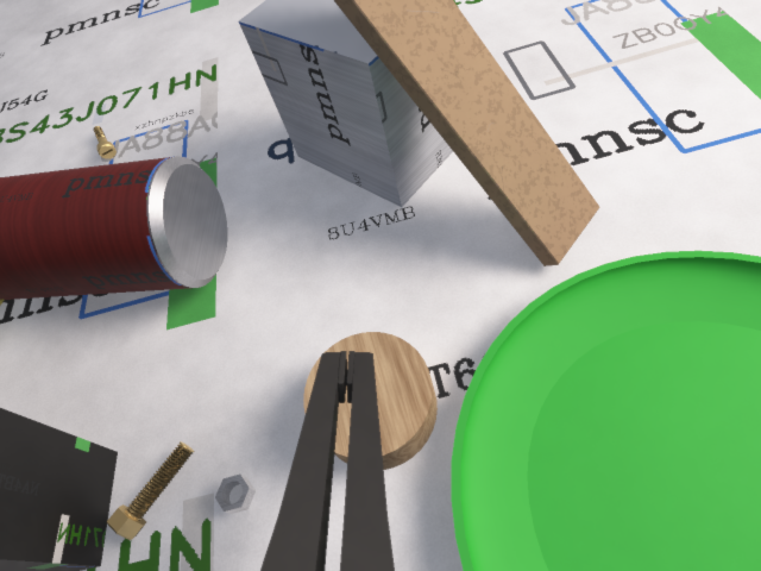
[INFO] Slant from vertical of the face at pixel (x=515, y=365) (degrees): 68°
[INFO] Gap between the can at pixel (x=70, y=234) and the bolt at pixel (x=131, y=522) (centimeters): 7.3 cm
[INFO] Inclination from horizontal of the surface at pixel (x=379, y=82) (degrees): 89°
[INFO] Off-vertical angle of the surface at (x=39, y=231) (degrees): 53°
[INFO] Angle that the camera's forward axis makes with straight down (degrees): 34°
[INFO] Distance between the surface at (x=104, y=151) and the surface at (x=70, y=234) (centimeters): 14.7 cm
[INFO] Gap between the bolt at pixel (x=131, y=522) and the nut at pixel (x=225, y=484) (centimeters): 2.0 cm
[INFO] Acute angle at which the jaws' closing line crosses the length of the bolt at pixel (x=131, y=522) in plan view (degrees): 55°
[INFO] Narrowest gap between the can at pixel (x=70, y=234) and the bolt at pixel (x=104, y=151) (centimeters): 6.6 cm
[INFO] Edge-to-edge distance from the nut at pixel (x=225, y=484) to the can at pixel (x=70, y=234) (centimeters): 9.3 cm
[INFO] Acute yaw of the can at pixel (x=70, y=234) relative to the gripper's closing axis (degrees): 3°
